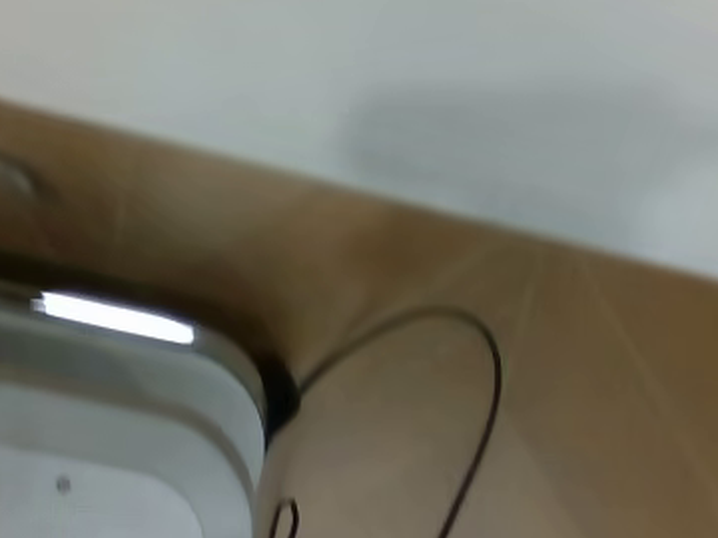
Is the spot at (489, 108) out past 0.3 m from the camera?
yep
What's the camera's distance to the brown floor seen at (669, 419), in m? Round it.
~1.30 m
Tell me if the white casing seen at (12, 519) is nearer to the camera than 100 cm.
yep
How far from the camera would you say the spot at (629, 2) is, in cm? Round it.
~37 cm
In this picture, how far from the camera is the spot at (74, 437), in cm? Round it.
~72 cm
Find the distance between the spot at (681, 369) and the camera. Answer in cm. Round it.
~129 cm
